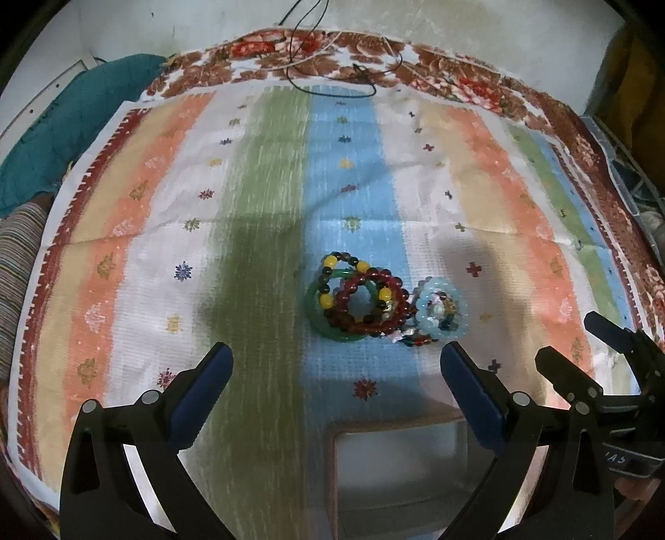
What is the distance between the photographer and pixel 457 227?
0.30 meters

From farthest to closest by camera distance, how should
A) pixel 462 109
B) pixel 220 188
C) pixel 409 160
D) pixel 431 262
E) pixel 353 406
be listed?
pixel 462 109
pixel 409 160
pixel 220 188
pixel 431 262
pixel 353 406

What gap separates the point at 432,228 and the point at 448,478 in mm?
285

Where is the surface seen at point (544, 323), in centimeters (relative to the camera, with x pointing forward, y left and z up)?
(25.7, -28.0, -6.7)

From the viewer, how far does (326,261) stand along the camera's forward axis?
10.23 inches

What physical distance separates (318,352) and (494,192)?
366mm

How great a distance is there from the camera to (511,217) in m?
0.33

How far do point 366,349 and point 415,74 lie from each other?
0.70m

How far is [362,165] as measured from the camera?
34.0cm

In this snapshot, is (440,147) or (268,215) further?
(440,147)

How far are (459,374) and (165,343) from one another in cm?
25.1

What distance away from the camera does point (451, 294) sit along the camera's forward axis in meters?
0.26

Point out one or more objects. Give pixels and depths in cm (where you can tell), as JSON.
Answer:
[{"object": "green bangle", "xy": [317, 322]}, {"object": "pale blue bead bracelet", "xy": [442, 310]}, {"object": "striped cloth", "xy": [258, 216], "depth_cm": 28.6}, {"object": "shallow tray", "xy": [398, 465], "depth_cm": 18.0}, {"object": "dark red bead bracelet", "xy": [395, 286]}, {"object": "teal fabric", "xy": [79, 111]}]

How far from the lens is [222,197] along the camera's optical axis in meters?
0.29

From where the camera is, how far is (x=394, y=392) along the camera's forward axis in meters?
0.21

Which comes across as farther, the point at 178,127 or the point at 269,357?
the point at 178,127

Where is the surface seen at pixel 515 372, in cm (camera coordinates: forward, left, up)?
(22.3, -20.2, -11.2)

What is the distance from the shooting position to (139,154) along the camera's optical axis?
0.33 m
